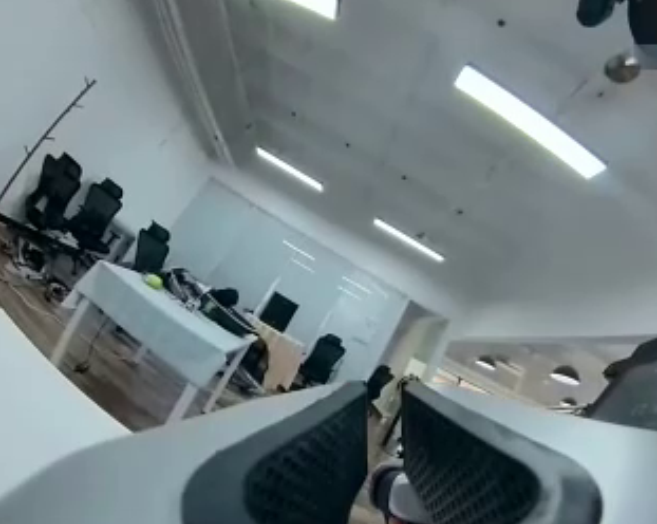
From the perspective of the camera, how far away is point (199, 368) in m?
1.46

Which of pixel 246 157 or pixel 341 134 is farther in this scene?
pixel 246 157

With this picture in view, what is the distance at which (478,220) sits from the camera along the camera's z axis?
4.55 metres

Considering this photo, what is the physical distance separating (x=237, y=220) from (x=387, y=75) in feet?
11.52

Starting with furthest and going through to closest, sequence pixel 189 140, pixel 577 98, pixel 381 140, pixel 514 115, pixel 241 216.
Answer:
pixel 241 216
pixel 189 140
pixel 381 140
pixel 577 98
pixel 514 115

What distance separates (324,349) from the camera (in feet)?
16.45

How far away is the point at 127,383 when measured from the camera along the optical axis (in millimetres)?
2148

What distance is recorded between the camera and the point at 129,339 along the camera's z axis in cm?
284.3

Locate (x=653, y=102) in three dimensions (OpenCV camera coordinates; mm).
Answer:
(2469, -1195, 1490)

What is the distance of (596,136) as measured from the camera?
6.945 feet

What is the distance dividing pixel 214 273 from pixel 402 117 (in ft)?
12.34

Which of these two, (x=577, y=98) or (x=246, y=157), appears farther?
(x=246, y=157)

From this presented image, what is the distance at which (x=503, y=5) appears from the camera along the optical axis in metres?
1.67

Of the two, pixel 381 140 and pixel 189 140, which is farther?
pixel 189 140

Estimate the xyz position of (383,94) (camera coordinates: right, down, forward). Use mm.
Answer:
(591, -1941, 3336)

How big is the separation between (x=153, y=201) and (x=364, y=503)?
16.324 feet

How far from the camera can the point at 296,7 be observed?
109.05 inches

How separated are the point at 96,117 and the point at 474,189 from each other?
474.0 centimetres

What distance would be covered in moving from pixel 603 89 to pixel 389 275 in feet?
13.58

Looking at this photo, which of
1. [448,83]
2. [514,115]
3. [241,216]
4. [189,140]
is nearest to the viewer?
[514,115]

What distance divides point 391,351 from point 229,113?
4.80 metres

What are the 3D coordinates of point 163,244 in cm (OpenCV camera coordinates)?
(-183.4, -17.2, 345.6)

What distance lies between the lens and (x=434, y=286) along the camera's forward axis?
537.4cm
